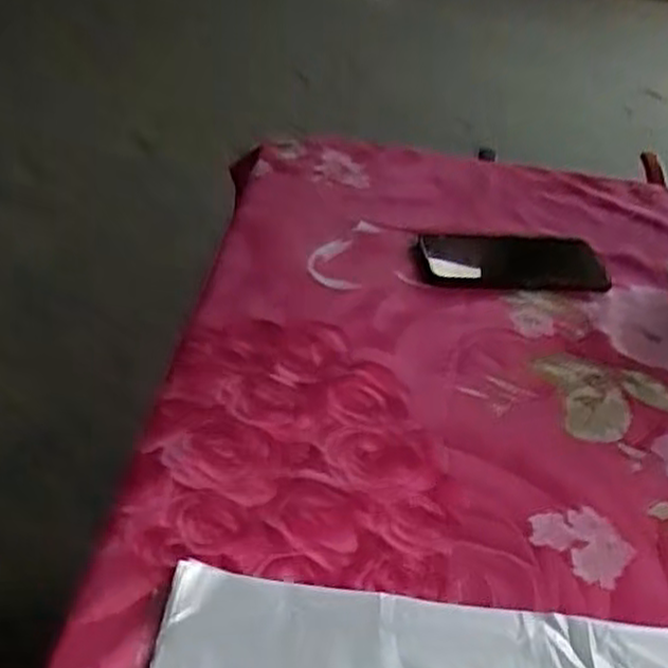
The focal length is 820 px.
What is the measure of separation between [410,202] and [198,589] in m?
0.466

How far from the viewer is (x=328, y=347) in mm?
606

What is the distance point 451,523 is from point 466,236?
31.1cm

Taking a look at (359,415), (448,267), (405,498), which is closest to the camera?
(405,498)

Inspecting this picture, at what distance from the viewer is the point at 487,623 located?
1.382ft

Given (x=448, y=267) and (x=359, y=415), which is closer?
(x=359, y=415)

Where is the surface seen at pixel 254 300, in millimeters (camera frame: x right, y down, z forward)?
(-61, -25, 647)

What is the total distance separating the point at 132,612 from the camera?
0.418 meters

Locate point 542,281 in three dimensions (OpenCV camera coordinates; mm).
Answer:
(175, -43, 694)

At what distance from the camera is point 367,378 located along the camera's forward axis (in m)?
0.583

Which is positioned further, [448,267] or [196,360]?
[448,267]

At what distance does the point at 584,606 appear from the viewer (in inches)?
17.23

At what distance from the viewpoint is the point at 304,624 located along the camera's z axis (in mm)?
412

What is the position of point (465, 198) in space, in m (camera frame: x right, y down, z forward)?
(0.119, -0.120, 0.760)

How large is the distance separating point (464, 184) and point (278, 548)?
427 mm

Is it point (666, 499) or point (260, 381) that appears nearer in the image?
point (666, 499)

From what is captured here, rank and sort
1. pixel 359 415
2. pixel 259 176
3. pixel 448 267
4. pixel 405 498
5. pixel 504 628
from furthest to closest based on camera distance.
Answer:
pixel 259 176 → pixel 448 267 → pixel 359 415 → pixel 405 498 → pixel 504 628

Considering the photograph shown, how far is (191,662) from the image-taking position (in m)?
0.387

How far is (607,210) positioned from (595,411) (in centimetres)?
30.6

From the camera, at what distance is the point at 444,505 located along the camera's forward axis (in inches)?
19.49

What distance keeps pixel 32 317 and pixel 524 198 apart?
129.1 centimetres

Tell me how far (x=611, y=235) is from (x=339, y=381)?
0.351m

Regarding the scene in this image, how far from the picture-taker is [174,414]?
548 millimetres
